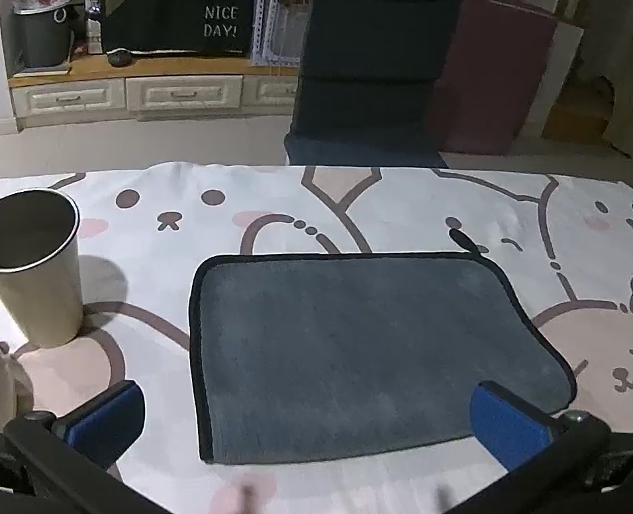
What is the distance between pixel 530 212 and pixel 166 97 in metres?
1.691

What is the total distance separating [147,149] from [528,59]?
162.1 centimetres

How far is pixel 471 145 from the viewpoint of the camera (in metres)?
2.166

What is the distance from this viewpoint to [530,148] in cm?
235.6

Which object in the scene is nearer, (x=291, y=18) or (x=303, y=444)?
(x=303, y=444)

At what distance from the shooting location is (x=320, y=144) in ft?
3.950

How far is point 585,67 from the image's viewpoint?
264.3 cm

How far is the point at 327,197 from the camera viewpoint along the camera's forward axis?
1.726 ft

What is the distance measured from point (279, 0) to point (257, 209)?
1.546 metres

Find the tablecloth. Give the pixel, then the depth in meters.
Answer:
(606, 264), 0.529 meters

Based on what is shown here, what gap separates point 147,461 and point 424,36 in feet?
3.592

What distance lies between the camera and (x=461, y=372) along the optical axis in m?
0.368

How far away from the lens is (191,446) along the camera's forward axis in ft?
1.014

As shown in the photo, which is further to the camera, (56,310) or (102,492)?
(56,310)

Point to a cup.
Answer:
[34, 264]

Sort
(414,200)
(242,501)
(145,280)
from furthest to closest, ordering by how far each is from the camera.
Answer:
(414,200) → (145,280) → (242,501)

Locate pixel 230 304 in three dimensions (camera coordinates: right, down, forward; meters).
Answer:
(-0.069, 0.038, 0.389)

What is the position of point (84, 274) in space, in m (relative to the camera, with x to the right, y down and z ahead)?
(-0.202, 0.014, 0.398)

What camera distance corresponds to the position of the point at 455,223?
20.81 inches

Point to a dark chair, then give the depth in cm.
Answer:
[375,51], 108.2 cm
